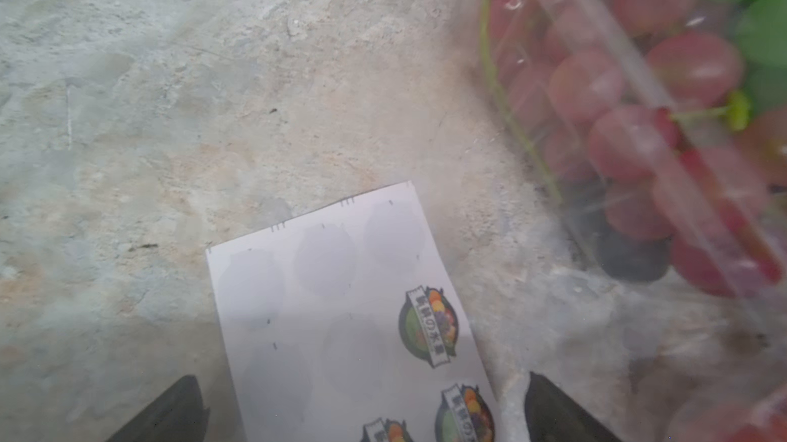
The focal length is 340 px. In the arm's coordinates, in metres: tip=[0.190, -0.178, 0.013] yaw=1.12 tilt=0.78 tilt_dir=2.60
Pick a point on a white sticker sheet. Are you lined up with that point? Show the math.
White sticker sheet: at (351, 332)
Where the gripper would land if lowered straight down: (363, 380)
Offset right in the picture ~ -0.004 m
Offset up in the picture ~ 0.013 m
Picture right, in the arm's axes = (cos(yaw), sin(yaw)) = (cos(1.12), sin(1.12)) = (0.436, 0.900)
Picture up, in the arm's axes = (-sin(yaw), cos(yaw)) = (-0.900, 0.436)
Move = offset right * picture right + offset up * picture up = -0.004 * (0.436, 0.900) + 0.013 * (-0.900, 0.436) = (-0.013, 0.002) m
Target = tip + move = (0.190, -0.178) + (-0.013, 0.002) = (0.177, -0.176) m
Length of the move = sqrt((-0.013)**2 + 0.002**2) = 0.013 m
Lined up (within 0.02 m)? 0.013 < 0.02, so yes
